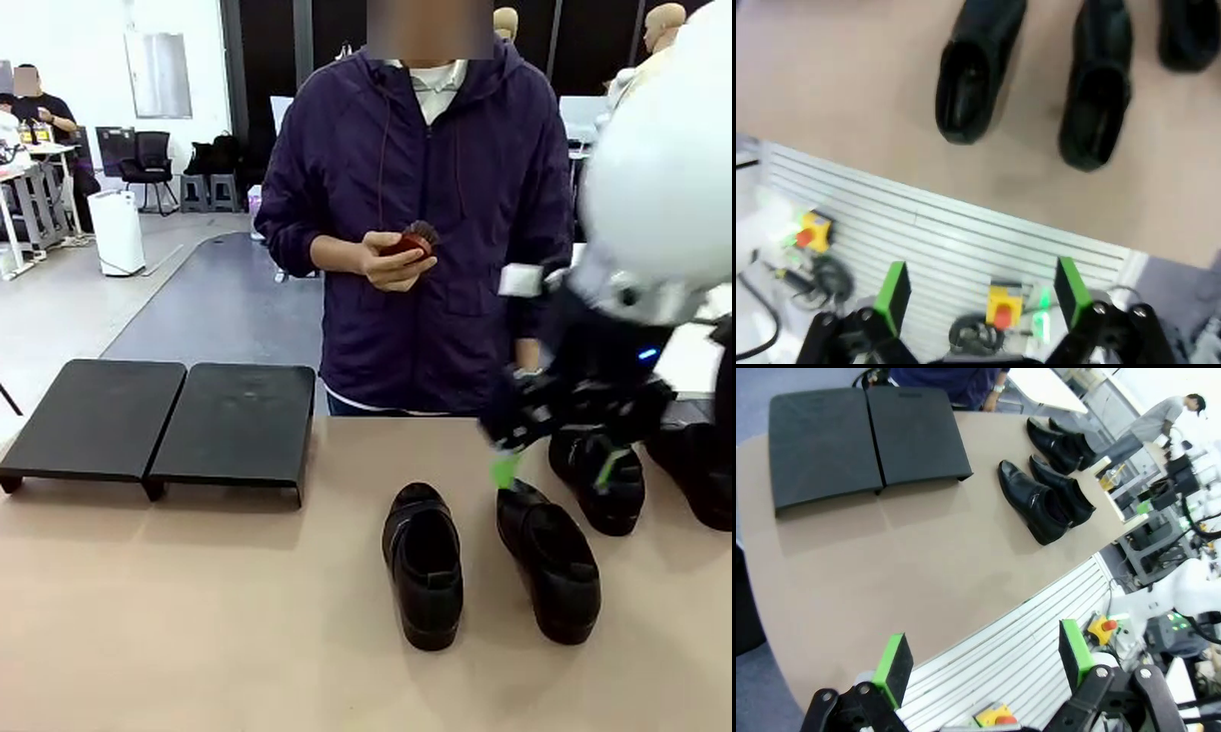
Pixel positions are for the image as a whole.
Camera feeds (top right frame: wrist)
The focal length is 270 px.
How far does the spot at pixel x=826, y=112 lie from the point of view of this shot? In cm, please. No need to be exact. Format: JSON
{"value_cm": 42}

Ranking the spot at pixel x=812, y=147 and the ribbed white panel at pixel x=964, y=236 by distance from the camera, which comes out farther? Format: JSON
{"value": "ribbed white panel at pixel x=964, y=236"}

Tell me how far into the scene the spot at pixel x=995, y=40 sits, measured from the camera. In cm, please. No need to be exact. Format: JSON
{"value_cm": 28}

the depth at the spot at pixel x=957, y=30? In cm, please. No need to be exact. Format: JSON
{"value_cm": 30}

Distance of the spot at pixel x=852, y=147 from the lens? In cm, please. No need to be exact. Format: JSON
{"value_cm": 43}

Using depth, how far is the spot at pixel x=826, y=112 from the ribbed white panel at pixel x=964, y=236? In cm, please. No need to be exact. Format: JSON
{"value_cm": 37}

